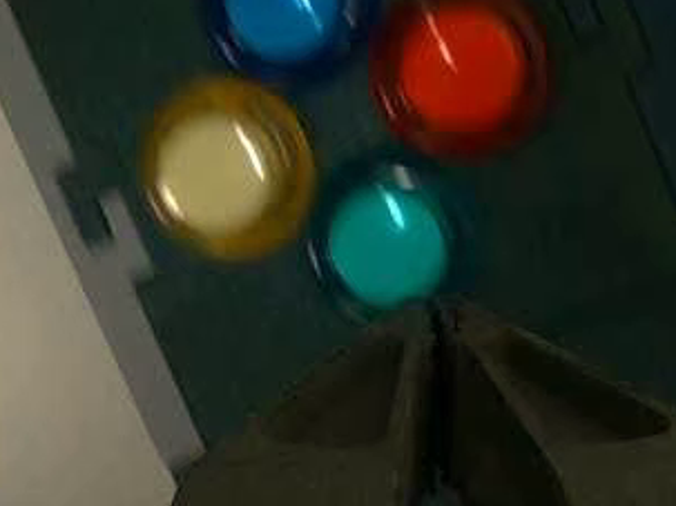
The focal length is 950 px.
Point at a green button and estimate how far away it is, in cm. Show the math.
Location: (389, 246)
Endpoints: (326, 246), (447, 246)
Size in the image = 447 − 326 = 121 px
True size ≈ 2.1 cm
Distance = focal length × true size ÷ size in the image = 950 × 2.1 ÷ 121 = 16.5 cm
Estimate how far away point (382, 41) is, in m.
0.169
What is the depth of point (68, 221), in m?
0.184
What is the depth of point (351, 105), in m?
0.174
